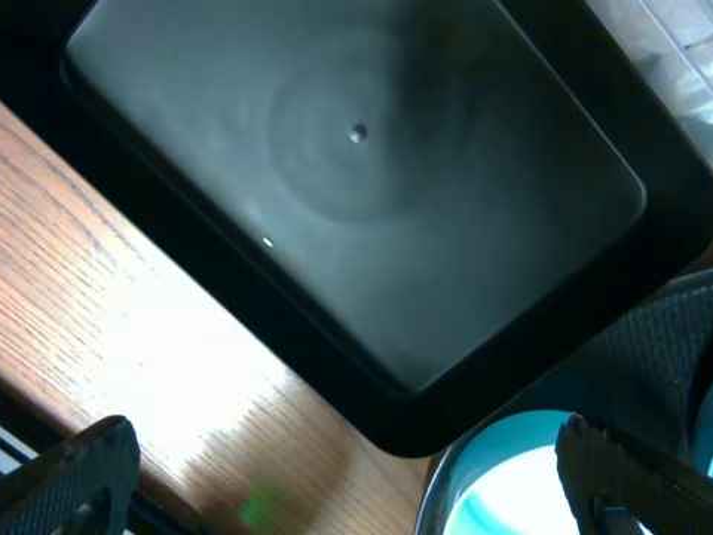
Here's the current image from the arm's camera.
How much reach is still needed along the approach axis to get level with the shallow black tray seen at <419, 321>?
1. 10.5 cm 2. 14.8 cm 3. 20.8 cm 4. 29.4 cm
2.
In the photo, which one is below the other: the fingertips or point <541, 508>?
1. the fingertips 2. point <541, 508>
2.
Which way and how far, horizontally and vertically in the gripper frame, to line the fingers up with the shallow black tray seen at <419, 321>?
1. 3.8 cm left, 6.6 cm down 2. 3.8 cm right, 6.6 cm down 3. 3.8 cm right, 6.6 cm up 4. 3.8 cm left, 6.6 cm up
2.
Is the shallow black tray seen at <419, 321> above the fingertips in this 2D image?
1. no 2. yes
2.
